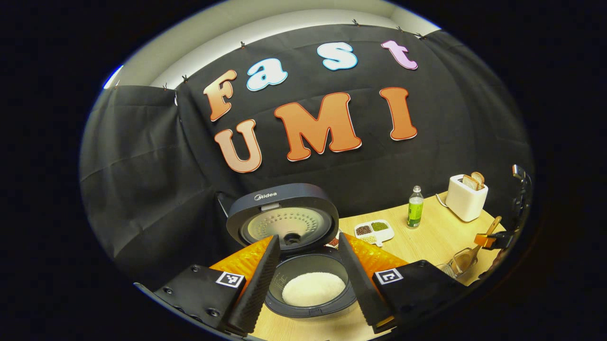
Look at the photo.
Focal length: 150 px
How far from the camera would you say the rice cooker at (303,265) is, in cm? Leave out the unit. 37.3
Does the point at (280,281) or the point at (282,179) sit farther from the camera? point at (282,179)
Quick one: the point at (198,261) nearer the lens than the point at (264,259)? No
the depth at the point at (258,148), in cm? Leave out the unit. 80.1
Can you estimate how far the rice cooker at (303,265) is from the point at (219,174), in cm? Leave out the unit. 86.5
Depth of the point at (381,121) from the viewer, in cm? Leave out the unit. 62.1
In this image, is the point at (219,174) over 70 cm away from the camera? Yes
